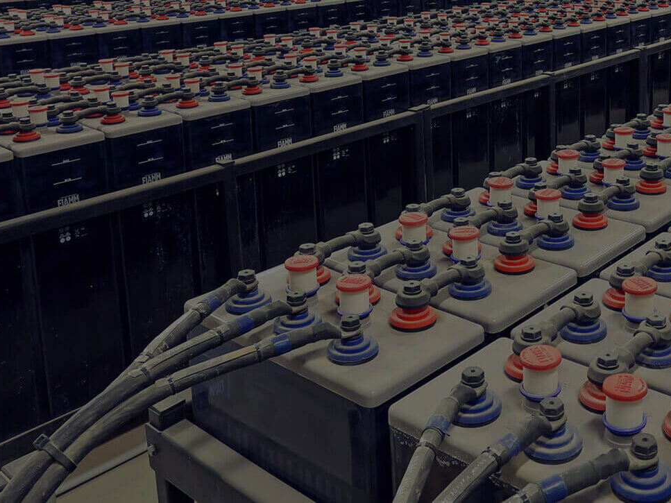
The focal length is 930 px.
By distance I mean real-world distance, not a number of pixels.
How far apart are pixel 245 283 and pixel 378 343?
283 mm

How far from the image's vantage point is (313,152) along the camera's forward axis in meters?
3.63

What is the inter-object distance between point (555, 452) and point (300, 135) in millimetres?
2621

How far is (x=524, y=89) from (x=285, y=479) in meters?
3.45

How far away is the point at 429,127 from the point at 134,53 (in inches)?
82.4

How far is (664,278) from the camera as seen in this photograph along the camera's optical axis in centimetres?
165

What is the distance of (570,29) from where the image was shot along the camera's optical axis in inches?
197

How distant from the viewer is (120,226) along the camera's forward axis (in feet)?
10.3

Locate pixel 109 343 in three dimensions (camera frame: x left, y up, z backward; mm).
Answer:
(754, -308, -3197)

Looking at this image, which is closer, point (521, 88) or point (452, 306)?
point (452, 306)

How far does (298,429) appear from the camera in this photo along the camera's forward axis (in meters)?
1.45

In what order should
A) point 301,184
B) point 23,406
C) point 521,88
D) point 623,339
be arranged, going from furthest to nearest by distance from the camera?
point 521,88 > point 301,184 > point 23,406 > point 623,339

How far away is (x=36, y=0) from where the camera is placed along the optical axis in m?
7.58

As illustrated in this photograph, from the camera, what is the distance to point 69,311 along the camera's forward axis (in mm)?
3055

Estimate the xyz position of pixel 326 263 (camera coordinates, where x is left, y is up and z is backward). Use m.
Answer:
(0.02, -0.02, -1.82)

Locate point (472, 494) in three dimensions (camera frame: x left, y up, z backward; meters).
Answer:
(-0.17, -0.31, -1.17)

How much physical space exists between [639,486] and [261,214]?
2613 millimetres

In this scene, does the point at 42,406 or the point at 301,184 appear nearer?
the point at 42,406

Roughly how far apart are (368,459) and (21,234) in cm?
181

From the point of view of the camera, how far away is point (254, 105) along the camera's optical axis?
11.3 feet

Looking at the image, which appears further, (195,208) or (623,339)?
(195,208)

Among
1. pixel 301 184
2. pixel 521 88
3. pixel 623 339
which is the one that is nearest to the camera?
pixel 623 339

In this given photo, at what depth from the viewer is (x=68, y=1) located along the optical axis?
25.9 ft
